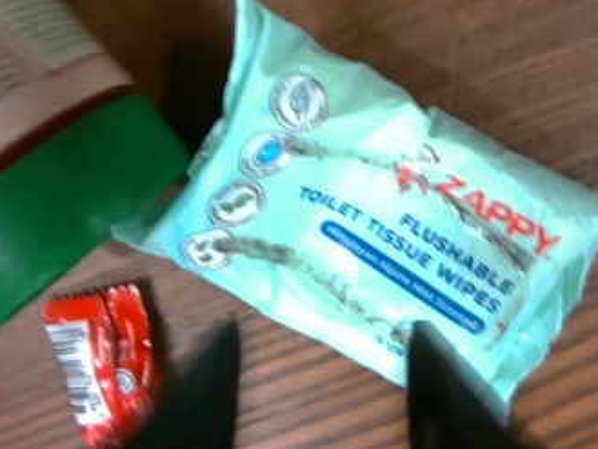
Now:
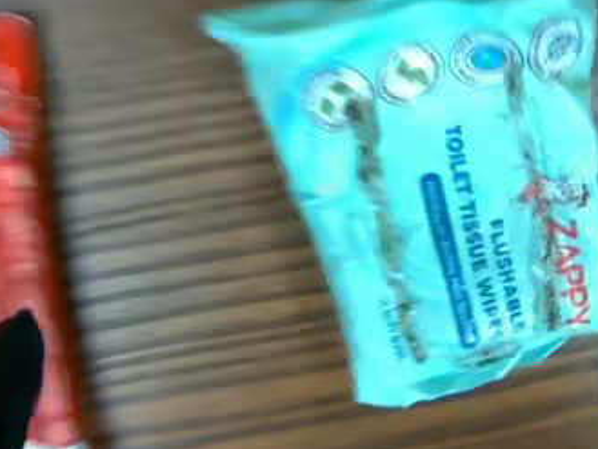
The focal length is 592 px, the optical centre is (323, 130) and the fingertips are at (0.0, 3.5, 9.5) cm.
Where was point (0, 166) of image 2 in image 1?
[130, 400]
